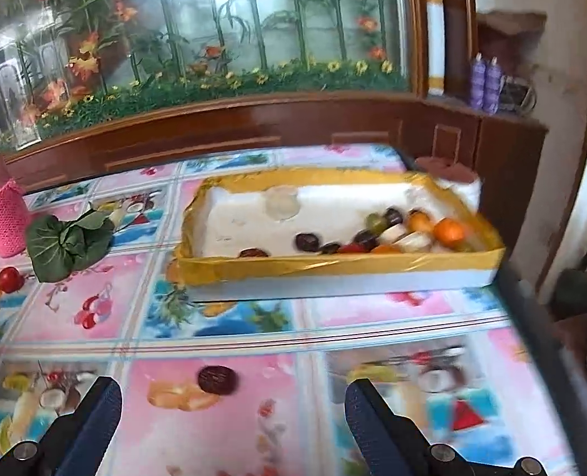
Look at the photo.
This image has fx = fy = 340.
Range to point (355, 127) in cm? Leave out the unit.
123.7
Nearer to camera: point (330, 175), or point (135, 335)?
point (135, 335)
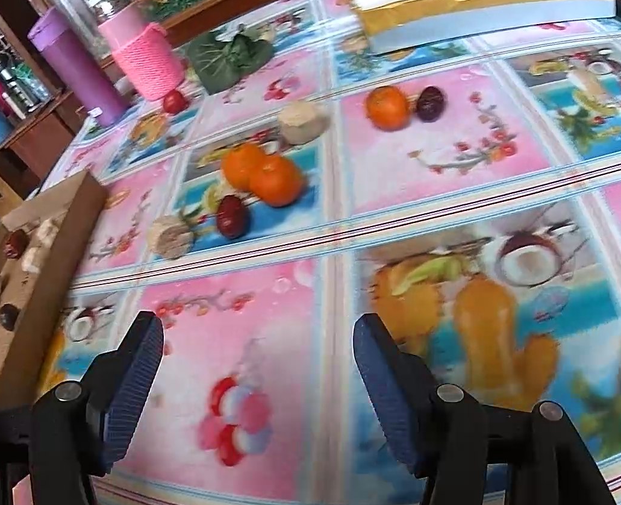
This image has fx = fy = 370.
Range to point (355, 213) in cm? Leave out the unit.
21.2
Nearer to camera: point (104, 335), or point (55, 94)?
point (104, 335)
